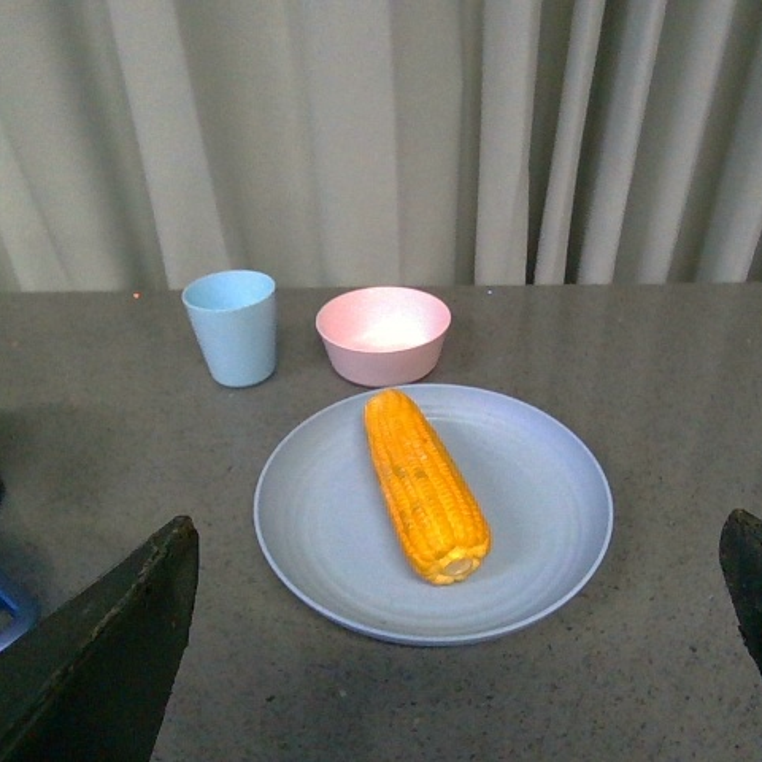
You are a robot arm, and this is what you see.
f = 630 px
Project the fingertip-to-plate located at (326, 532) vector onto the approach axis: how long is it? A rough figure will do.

0.22 meters.

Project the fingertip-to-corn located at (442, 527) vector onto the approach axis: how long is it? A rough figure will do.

0.19 meters.

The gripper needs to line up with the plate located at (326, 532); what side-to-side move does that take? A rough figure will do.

Left 0.06 meters.

